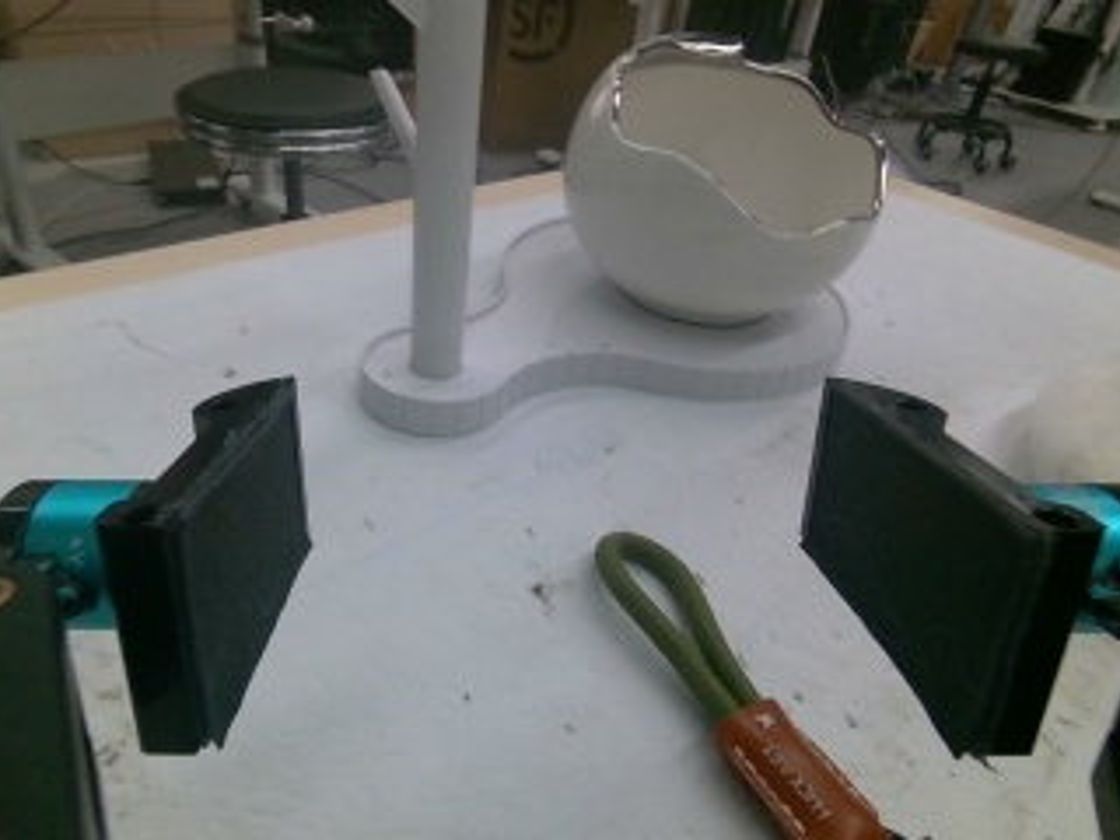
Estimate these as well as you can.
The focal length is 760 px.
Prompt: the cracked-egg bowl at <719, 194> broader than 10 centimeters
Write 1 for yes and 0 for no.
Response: 1

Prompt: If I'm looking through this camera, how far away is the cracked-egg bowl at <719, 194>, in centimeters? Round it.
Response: 28 centimeters

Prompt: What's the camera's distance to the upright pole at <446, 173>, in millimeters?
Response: 245 millimeters

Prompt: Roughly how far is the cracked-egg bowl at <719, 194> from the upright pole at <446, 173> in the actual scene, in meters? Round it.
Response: 0.10 meters

